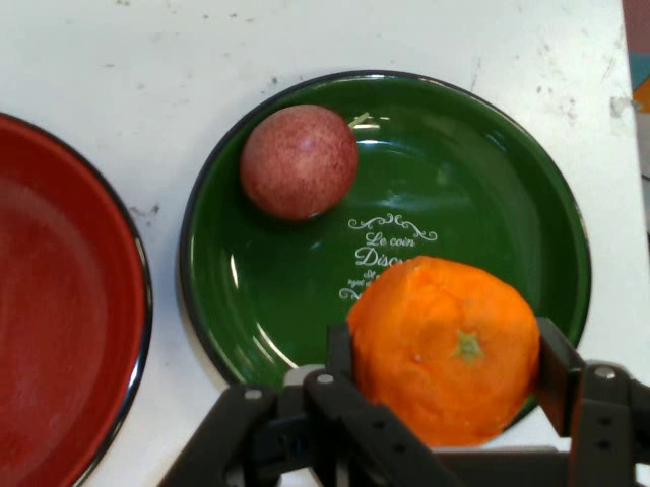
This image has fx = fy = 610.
A gripper closing on the round reddish fruit needs an opening of about 63 millimetres.
Measured from the camera, the round reddish fruit is 317 millimetres away.
From the lens, the green plate at [275, 294] is about 346 millimetres away.
The real-world distance between the round reddish fruit at [300, 161] and the green plate at [275, 294] is approximately 78 millimetres.
